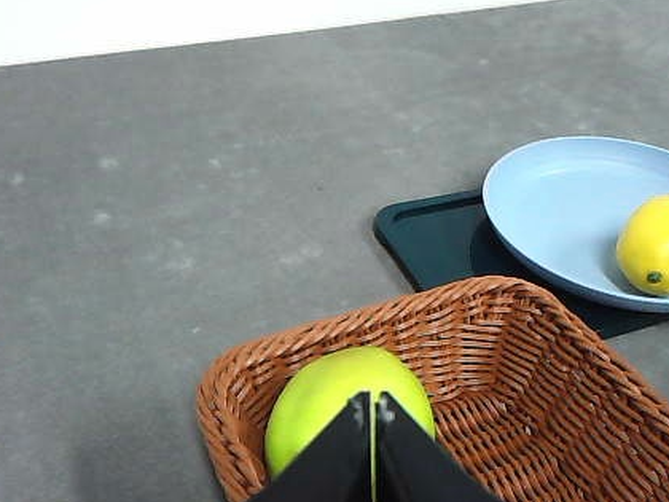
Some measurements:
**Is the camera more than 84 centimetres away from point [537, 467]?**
no

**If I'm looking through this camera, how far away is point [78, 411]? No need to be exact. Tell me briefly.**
Roughly 39 centimetres from the viewpoint.

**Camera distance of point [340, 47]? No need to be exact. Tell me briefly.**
It's about 78 centimetres away.

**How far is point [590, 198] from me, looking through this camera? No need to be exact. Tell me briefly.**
About 57 centimetres from the camera.

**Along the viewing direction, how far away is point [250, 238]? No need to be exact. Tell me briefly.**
Maybe 52 centimetres.

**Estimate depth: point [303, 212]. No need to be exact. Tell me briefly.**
Looks like 54 centimetres.

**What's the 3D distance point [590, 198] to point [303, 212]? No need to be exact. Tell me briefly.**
Best guess: 23 centimetres.

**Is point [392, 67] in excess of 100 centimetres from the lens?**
no

